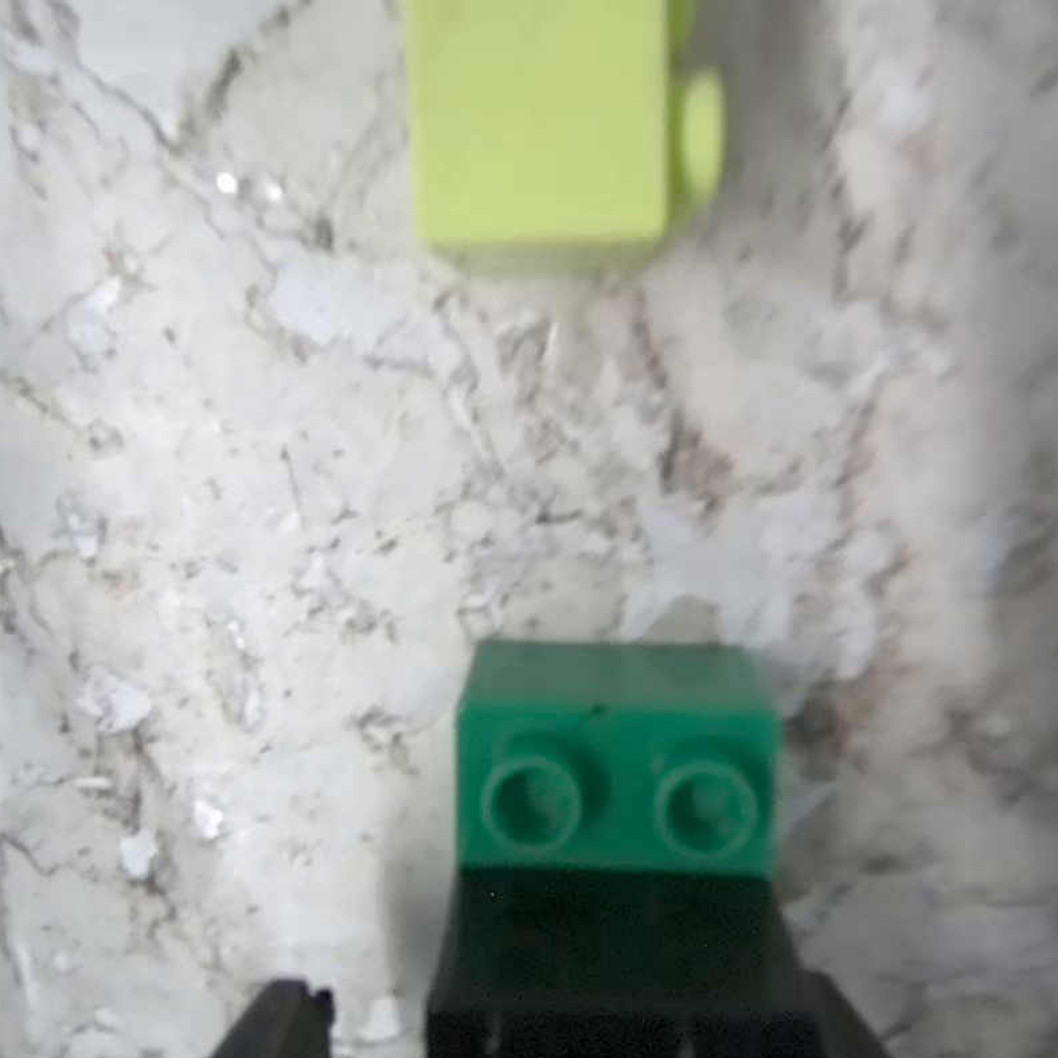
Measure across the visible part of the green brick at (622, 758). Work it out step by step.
Actual size: about 3.2 cm
Edge pixels: (457, 752), (775, 765)
Apparent size = sqrt((775 - 457)^2 + (765 - 752)^2) = 318 px
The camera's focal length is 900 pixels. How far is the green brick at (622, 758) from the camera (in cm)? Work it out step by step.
Distance = focal length * actual size / apparent size = 900 * 3.2 / 318 = 9.1 cm
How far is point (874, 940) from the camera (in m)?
0.11
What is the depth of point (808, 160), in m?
0.10
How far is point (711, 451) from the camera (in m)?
0.10
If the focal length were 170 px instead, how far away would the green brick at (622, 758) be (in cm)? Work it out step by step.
Distance = focal length * actual size / apparent size = 170 * 3.2 / 318 = 1.7 cm
